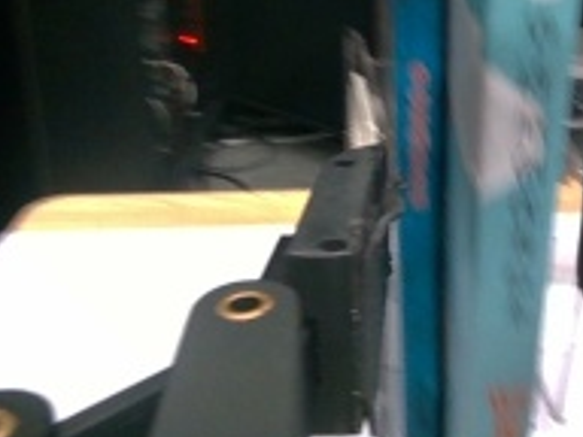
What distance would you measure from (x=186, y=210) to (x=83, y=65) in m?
1.11

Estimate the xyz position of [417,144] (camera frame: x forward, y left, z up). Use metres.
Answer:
(0.098, -0.019, 0.011)

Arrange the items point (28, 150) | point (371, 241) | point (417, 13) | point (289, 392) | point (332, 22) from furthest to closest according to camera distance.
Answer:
point (332, 22) → point (28, 150) → point (417, 13) → point (371, 241) → point (289, 392)

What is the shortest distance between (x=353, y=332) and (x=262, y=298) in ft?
0.04

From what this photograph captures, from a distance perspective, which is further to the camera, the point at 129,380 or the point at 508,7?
the point at 129,380

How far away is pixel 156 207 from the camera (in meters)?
0.48

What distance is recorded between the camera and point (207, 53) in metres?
2.00

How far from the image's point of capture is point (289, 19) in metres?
1.78

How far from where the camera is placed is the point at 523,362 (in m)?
0.09

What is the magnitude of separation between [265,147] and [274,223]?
5.200 ft

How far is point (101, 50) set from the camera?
1448 millimetres

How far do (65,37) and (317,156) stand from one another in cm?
77.4

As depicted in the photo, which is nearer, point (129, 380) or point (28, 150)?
point (129, 380)

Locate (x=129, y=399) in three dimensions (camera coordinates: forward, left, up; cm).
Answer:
(7.1, 1.5, -1.8)

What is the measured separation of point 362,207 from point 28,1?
126.9cm

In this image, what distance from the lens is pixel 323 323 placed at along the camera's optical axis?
0.257ft

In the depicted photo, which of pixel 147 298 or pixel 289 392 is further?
pixel 147 298

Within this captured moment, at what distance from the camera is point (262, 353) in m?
0.07

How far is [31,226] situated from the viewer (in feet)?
1.52

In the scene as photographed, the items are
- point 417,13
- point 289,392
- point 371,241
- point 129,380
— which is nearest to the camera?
point 289,392

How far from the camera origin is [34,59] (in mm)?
1258

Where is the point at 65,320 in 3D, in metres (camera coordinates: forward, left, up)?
(0.378, 0.114, -0.052)
